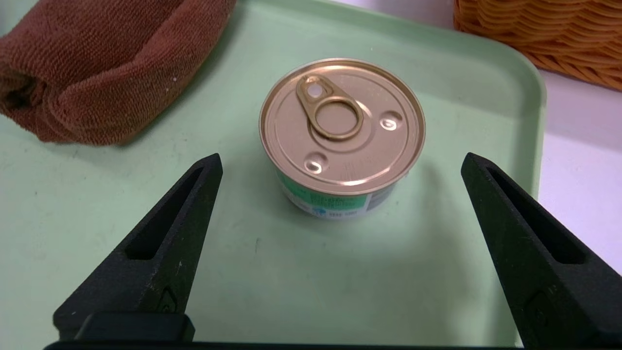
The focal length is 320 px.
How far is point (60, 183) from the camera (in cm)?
15.8
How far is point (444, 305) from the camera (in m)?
0.131
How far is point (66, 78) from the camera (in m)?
0.117
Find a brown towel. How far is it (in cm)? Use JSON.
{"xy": [102, 59], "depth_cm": 12.5}
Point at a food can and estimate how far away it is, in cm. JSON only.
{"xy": [342, 120], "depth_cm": 12.9}
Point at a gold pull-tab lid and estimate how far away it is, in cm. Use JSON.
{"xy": [318, 93], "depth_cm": 13.4}
